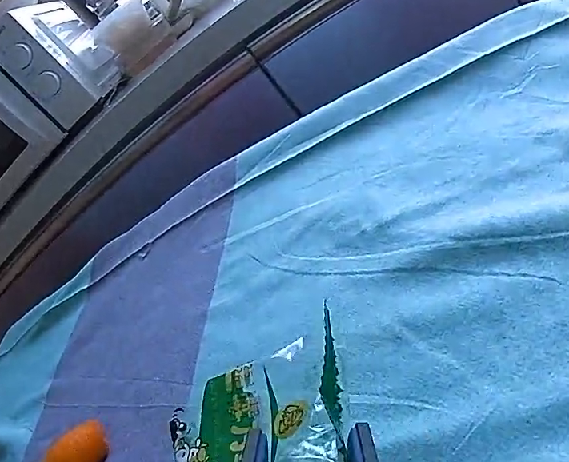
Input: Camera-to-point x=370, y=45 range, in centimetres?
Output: 58.6
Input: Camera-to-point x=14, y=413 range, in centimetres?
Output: 34.0
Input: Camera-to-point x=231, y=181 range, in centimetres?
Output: 33.8
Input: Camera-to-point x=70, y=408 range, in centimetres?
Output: 27.9
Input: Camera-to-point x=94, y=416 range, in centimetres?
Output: 25.2
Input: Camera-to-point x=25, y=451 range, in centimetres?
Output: 28.0
